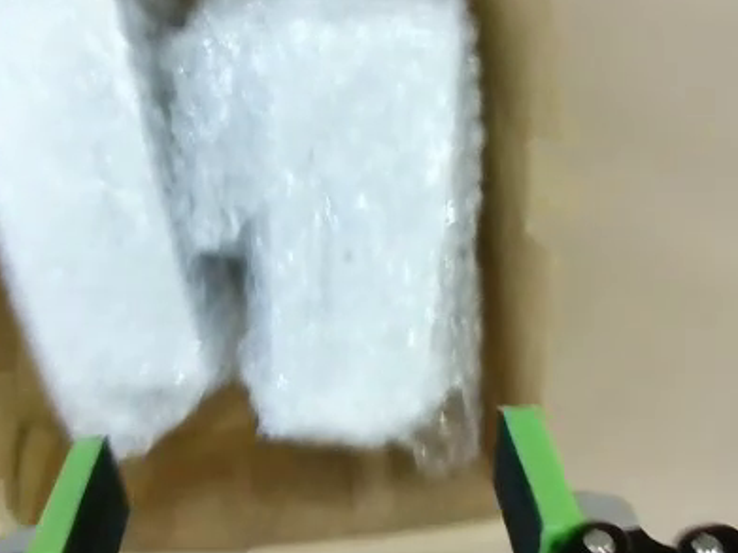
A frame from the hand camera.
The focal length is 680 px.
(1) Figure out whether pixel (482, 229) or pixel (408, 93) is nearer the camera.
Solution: pixel (408, 93)
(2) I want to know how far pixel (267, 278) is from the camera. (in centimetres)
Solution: approximately 17.9cm
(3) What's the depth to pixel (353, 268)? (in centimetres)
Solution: approximately 17.9cm
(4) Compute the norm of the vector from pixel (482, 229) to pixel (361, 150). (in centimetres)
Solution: approximately 6.5cm
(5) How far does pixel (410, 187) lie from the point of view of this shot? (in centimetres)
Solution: approximately 17.2cm
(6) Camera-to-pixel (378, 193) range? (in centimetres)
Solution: approximately 17.2cm
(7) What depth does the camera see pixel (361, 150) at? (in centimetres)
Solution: approximately 16.6cm
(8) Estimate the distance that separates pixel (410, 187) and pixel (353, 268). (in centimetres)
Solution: approximately 2.6cm
